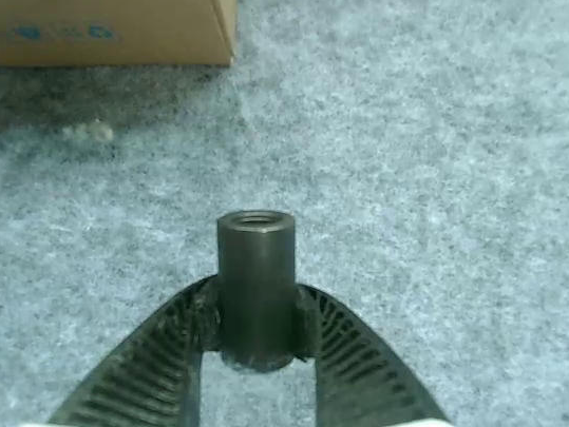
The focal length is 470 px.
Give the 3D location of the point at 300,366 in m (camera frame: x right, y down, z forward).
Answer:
(0.005, 0.050, 0.156)

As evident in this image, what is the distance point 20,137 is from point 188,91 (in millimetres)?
62

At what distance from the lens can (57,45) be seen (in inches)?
6.19

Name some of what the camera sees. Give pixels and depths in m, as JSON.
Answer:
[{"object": "sleeve", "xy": [257, 264], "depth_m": 0.112}]

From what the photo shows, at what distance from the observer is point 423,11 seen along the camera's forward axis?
17.1cm

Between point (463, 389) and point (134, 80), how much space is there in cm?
15.3

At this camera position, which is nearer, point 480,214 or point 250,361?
point 250,361

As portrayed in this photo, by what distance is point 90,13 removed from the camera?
0.451 ft

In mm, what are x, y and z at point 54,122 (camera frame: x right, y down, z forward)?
(-82, -32, 171)

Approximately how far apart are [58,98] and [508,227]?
16.3 cm

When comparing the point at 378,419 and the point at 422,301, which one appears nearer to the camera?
the point at 378,419

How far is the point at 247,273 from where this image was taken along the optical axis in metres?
0.112

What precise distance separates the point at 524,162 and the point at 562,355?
0.210ft

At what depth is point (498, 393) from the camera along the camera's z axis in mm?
153

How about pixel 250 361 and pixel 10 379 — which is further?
pixel 10 379

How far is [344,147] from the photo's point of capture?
0.543 feet

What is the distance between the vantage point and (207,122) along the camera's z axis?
0.553ft

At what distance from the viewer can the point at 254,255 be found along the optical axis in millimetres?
111
